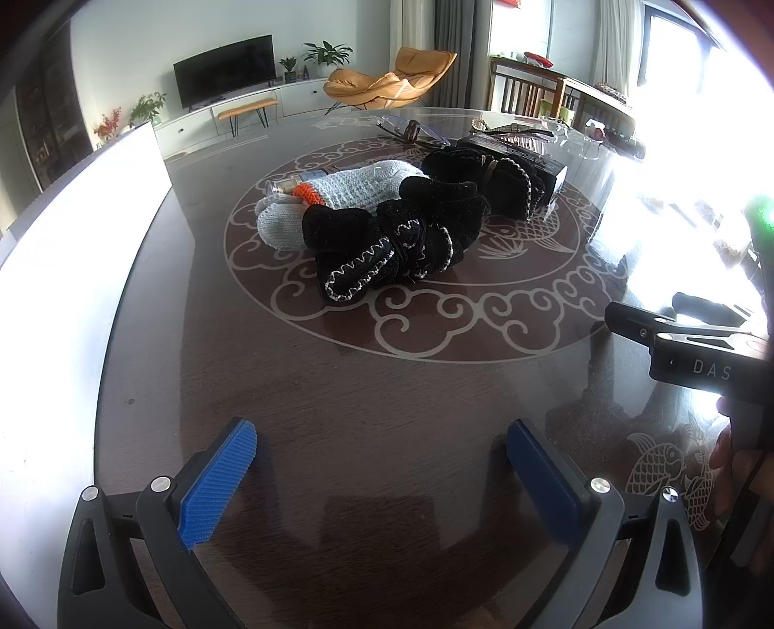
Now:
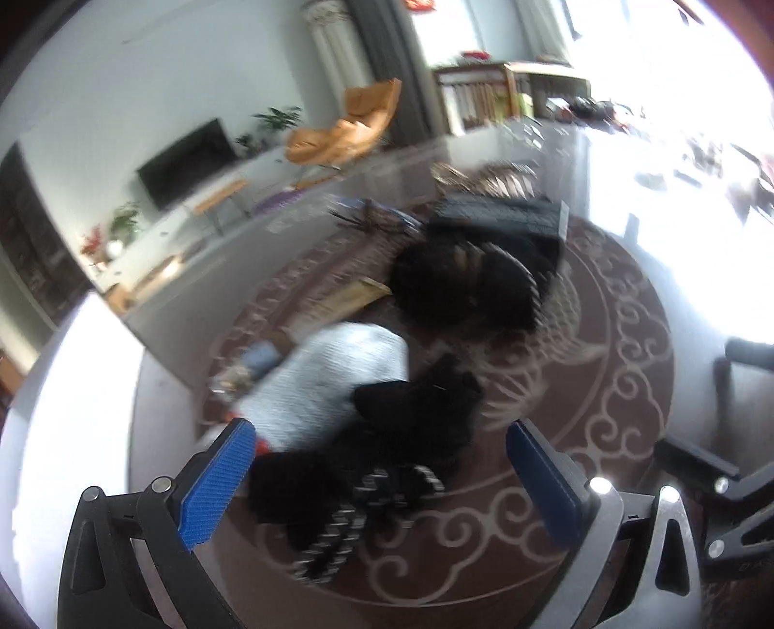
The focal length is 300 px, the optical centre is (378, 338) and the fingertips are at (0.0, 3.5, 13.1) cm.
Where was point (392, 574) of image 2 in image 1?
[397, 328]
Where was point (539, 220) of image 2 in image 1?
[543, 165]
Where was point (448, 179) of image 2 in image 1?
[481, 127]
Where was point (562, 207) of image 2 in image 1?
[564, 168]
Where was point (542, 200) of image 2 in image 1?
[550, 159]
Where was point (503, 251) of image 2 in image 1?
[515, 163]
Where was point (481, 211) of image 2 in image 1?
[502, 147]
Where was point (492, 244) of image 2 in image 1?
[507, 158]
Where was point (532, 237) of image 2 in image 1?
[536, 168]
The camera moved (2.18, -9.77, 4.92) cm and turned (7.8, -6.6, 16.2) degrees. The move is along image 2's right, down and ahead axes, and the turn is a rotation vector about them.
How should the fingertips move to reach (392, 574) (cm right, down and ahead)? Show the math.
Same point in image 1: (397, 328)
Lens distortion: too large to triangulate
Depth by eye ≈ 10.7 cm
Right of the camera ≈ 0.6 cm
Down from the camera ≈ 10.9 cm
From the fingertips = (right, down, depth) - fingertips = (0.6, 10.9, 10.7) - (0.0, 3.5, 13.1) = (0.6, 7.4, -2.4) cm
Would the fingertips close on that exact spot? no
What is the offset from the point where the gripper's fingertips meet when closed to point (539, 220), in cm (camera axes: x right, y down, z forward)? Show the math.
Same point in image 1: (543, 165)
Lens distortion: too large to triangulate
Depth by eye ≈ 17.7 cm
Right of the camera ≈ 11.3 cm
Down from the camera ≈ -8.3 cm
From the fingertips = (right, down, depth) - fingertips = (11.3, -8.3, 17.7) - (0.0, 3.5, 13.1) = (11.3, -11.8, 4.6) cm
Would the fingertips close on that exact spot? no
